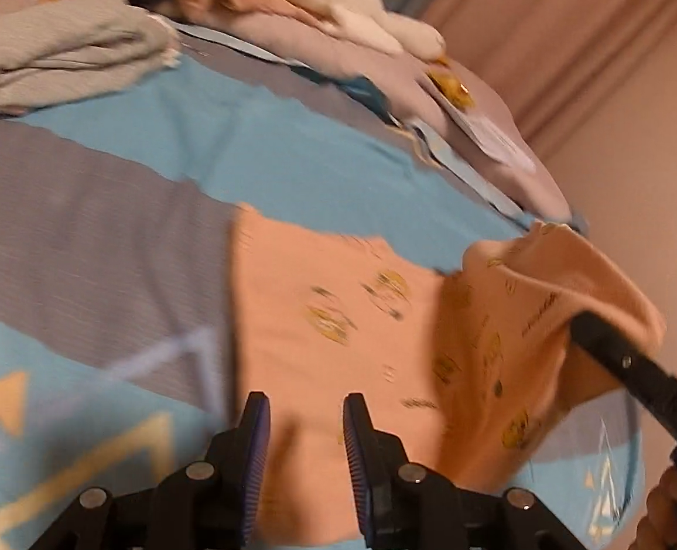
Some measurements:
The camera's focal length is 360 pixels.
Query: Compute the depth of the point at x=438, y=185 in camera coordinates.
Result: 51.1 centimeters
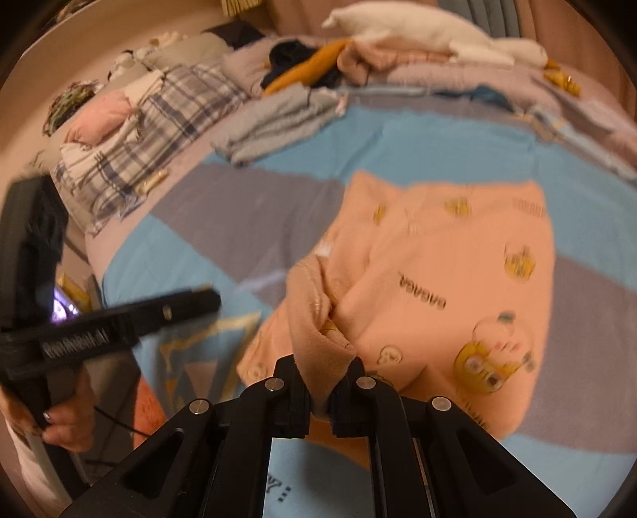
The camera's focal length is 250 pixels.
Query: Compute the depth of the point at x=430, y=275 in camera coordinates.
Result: 13.1 centimeters
